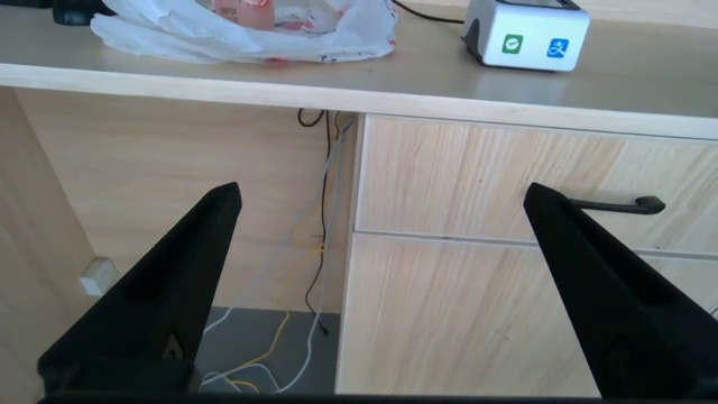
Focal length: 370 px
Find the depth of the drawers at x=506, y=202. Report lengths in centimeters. 35.9
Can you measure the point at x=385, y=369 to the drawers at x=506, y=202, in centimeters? 32.5
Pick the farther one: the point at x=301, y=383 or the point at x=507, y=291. point at x=301, y=383
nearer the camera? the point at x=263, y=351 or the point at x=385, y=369 point at x=385, y=369
